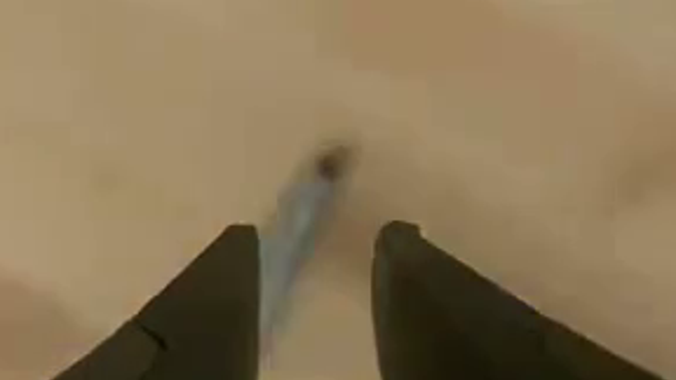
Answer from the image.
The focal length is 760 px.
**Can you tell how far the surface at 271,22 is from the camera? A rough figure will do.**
0.20m or so.

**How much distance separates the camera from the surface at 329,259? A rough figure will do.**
Somewhere near 0.22m.

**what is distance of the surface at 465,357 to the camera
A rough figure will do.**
0.07m from the camera.

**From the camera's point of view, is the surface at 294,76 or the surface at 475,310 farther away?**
The surface at 294,76 is the farther one.

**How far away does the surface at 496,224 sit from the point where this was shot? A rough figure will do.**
The camera is 0.22m from the surface at 496,224.

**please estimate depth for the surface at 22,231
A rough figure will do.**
0.22m.

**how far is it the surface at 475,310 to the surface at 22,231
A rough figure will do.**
Best guess: 0.18m.

